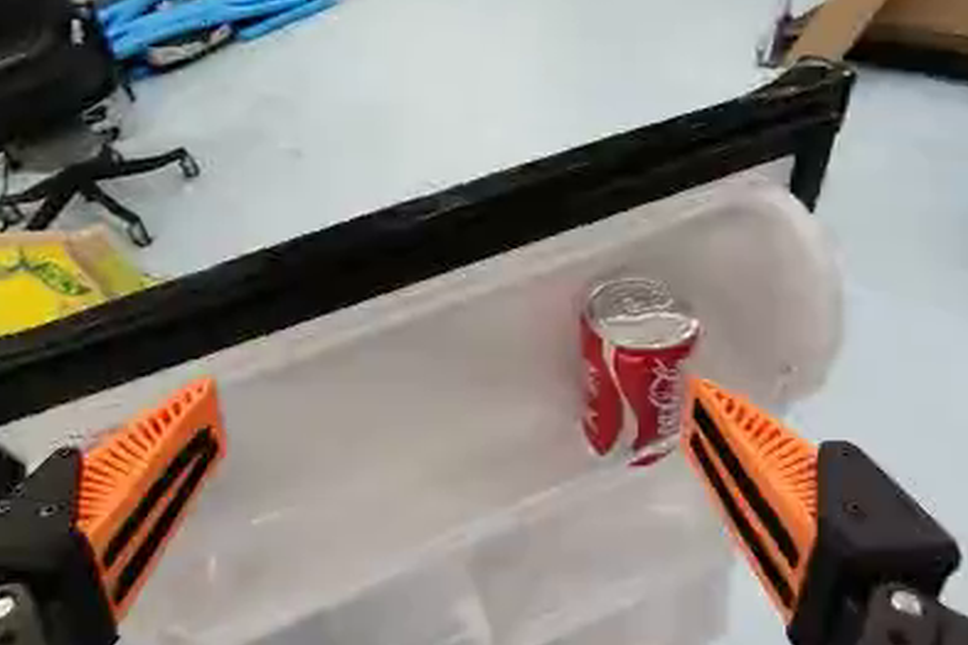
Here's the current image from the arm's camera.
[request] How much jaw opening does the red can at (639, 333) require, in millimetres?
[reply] Approx. 47 millimetres
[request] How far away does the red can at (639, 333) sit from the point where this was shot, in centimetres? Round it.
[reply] Approx. 28 centimetres
